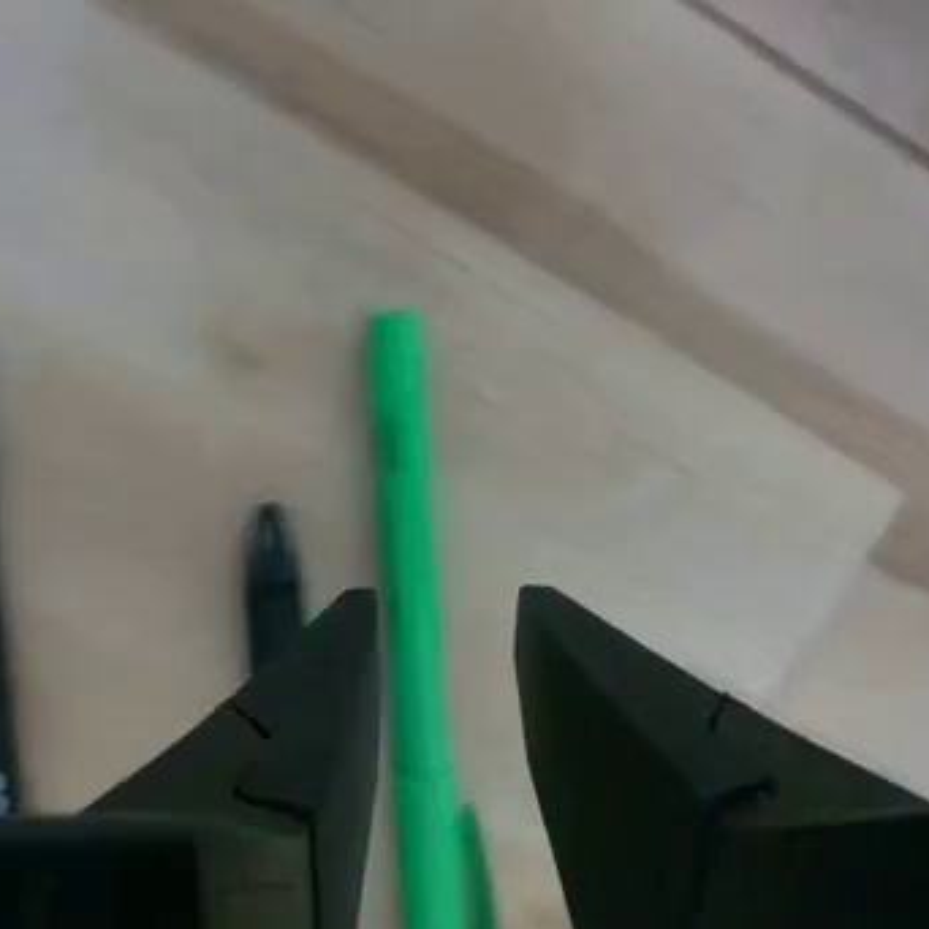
Question: Would moving the gripper 0.02m in its pointing direction leave it still before the green pen at pixel x=403, y=517?
Answer: yes

Question: Which horizontal and vertical shift centers the end effector on the green pen at pixel x=403, y=517 (m)?
Answer: left 0.007m; up 0.001m

